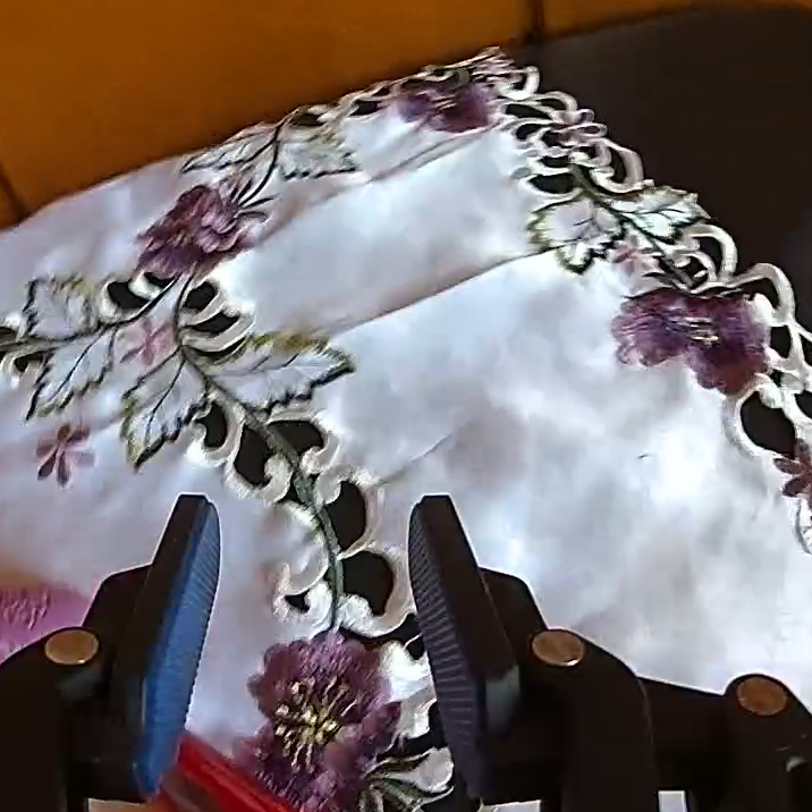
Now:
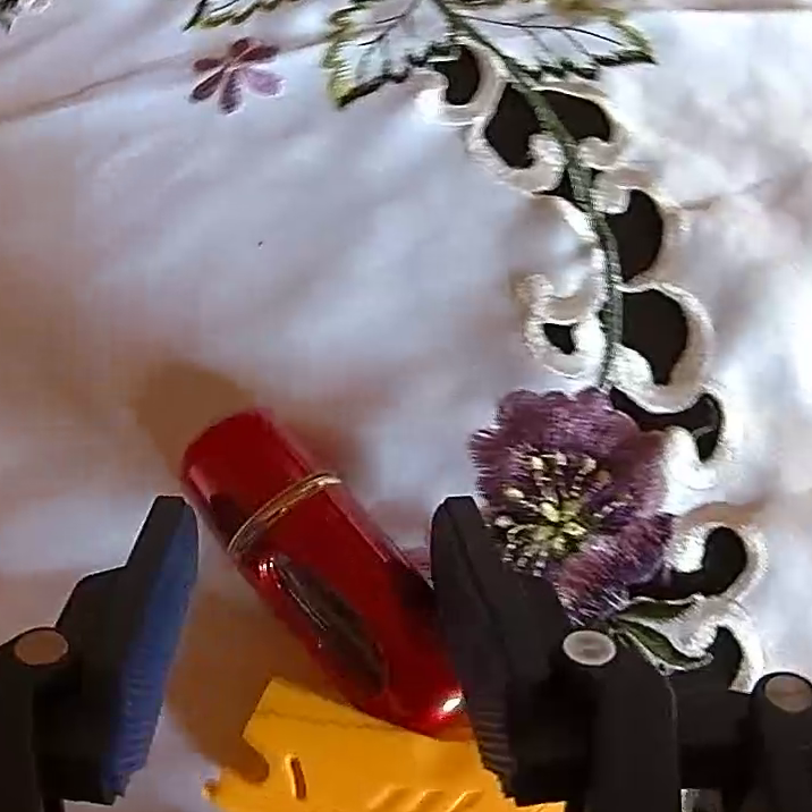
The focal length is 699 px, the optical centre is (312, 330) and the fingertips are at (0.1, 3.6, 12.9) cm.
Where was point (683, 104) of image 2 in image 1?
[378, 398]
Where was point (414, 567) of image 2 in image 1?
[230, 762]
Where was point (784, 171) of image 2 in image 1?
[463, 423]
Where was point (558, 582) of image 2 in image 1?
[324, 763]
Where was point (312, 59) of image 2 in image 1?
[113, 434]
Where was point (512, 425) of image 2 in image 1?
[273, 667]
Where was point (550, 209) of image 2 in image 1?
[284, 512]
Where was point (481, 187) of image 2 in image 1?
[235, 508]
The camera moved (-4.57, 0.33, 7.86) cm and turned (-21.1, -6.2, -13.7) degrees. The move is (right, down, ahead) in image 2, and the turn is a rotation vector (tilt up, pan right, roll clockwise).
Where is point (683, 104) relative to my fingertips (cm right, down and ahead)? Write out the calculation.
Same point in image 1: (378, 398)
Lens distortion: too large to triangulate
Depth ≈ 16.3 cm
Right of the camera ≈ 10.0 cm
Down from the camera ≈ -6.1 cm
From the fingertips = (right, down, depth) - fingertips = (10.0, -6.1, 16.3) - (0.1, 3.6, 12.9) = (9.9, -9.7, 3.4) cm
If I closed now, would that point be between the fingertips? no
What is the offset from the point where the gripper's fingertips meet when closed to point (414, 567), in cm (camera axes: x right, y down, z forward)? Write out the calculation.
Same point in image 1: (230, 762)
Lens distortion: too large to triangulate
Depth ≈ 11.9 cm
Right of the camera ≈ 1.8 cm
Down from the camera ≈ 4.2 cm
From the fingertips = (right, down, depth) - fingertips = (1.8, 4.2, 11.9) - (0.1, 3.6, 12.9) = (1.7, 0.6, -1.0) cm
If I closed now, would that point be between the fingertips? yes
